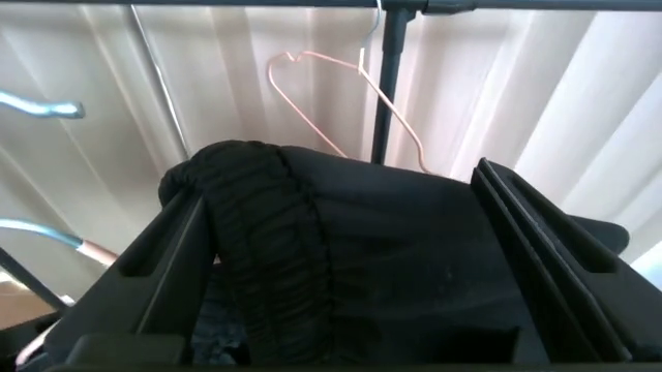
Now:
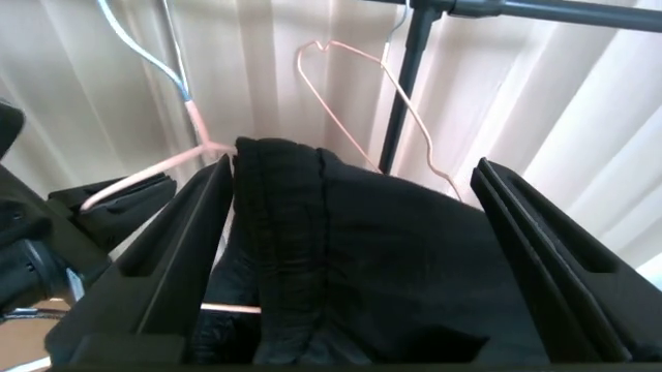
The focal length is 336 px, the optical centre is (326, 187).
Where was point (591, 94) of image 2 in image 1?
[579, 74]
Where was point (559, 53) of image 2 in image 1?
[542, 36]
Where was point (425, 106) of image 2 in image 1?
[413, 103]
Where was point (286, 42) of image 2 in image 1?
[265, 54]
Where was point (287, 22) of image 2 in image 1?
[264, 34]
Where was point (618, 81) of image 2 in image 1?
[604, 57]
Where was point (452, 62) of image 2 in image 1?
[435, 56]
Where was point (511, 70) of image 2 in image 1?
[496, 58]
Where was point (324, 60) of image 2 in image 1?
[307, 66]
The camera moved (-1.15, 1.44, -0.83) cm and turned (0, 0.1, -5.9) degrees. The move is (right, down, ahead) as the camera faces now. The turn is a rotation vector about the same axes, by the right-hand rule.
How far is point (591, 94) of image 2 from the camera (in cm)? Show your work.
Match in image 1: (579, 74)
Lens distortion: too large to triangulate
Estimated depth ≈ 64.2 cm
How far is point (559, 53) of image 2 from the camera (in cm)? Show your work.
Match in image 1: (542, 36)
Lens distortion: small
Without the rotation = (542, 36) rotated by (0, -0.1, 5.9) degrees = (556, 59)
Shift in y = 59 - 53 = 6 px, too small to triangulate
Estimated depth ≈ 59.1 cm
